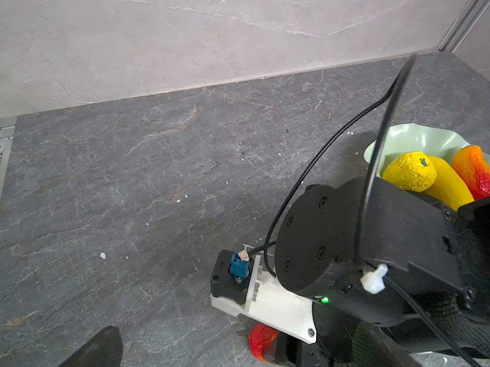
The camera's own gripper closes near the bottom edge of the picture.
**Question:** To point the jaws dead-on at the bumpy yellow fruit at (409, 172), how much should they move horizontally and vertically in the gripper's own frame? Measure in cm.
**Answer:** right: 27.9 cm / down: 3.9 cm

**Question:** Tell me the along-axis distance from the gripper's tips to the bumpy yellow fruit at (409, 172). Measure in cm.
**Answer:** 30.4 cm

